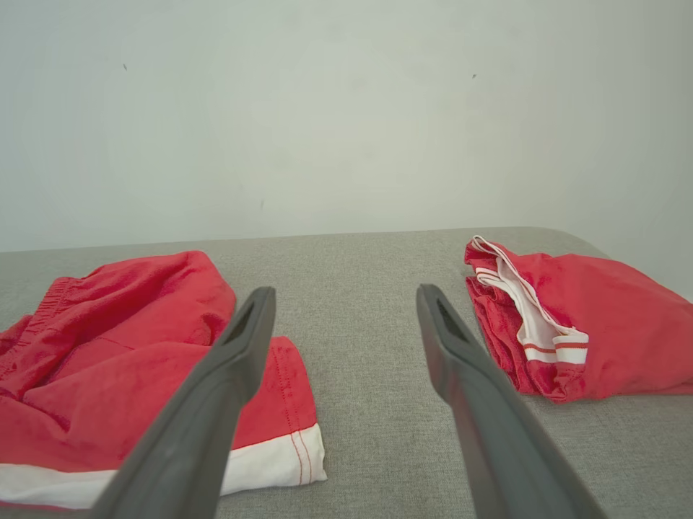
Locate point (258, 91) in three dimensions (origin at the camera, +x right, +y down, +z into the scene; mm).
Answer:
(-148, -283, 620)

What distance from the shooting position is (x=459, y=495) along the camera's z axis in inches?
7.24

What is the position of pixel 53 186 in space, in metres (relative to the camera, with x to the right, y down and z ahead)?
(-0.557, -0.139, 0.682)

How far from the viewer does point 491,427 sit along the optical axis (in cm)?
6.3

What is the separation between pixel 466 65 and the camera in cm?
59.9

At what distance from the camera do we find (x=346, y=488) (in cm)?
19.1

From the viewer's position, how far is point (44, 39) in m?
0.589

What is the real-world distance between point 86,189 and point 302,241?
487mm

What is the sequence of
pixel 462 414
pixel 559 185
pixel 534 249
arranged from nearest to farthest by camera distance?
pixel 462 414 < pixel 534 249 < pixel 559 185

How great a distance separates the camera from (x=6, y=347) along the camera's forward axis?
275 mm

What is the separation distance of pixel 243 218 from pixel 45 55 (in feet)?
1.343

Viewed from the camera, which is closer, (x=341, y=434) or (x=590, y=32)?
(x=341, y=434)

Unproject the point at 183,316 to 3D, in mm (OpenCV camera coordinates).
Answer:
(-128, 45, 277)

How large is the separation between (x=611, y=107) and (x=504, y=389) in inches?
30.00

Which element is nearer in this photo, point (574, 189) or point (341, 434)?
point (341, 434)

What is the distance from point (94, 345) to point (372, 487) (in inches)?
8.83

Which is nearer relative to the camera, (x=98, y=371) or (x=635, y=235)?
(x=98, y=371)

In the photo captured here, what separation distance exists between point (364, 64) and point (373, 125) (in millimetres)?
95

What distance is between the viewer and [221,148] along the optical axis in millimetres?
656

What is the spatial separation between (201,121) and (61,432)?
0.563 metres

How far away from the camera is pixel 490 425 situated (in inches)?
2.50

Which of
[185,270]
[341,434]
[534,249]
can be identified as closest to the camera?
[341,434]

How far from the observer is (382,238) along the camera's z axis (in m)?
0.492
